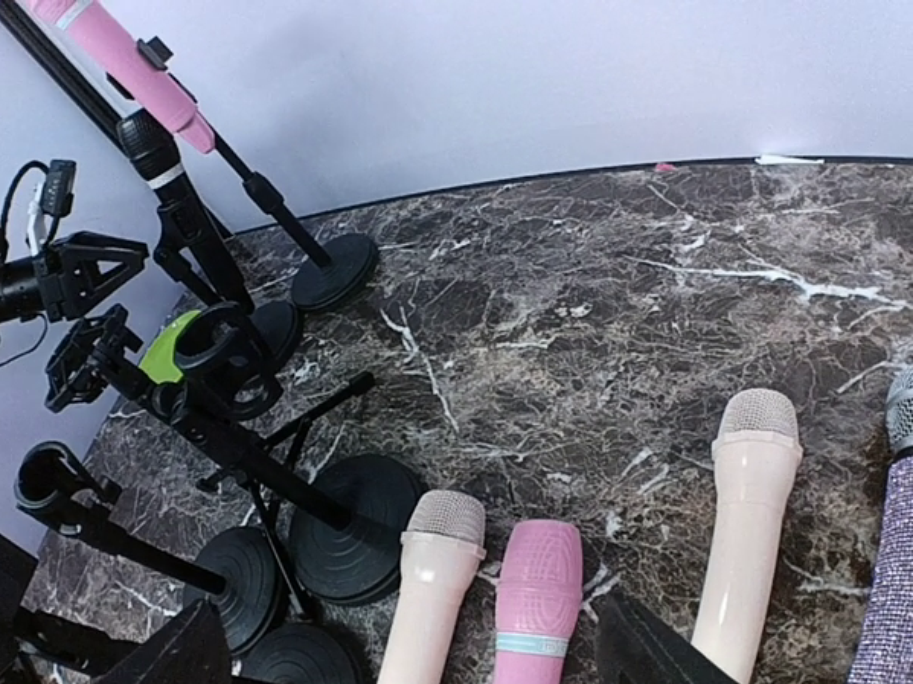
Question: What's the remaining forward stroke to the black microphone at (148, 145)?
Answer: About 36.2 centimetres.

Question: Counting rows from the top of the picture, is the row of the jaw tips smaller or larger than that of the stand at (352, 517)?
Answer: Larger.

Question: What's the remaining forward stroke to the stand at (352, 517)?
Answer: About 20.1 centimetres.

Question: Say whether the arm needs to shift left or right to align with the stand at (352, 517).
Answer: Left.

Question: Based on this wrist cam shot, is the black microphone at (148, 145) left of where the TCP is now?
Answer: Yes.

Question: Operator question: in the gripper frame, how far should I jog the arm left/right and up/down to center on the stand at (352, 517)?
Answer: 4.0 centimetres to the left and 15.0 centimetres down.

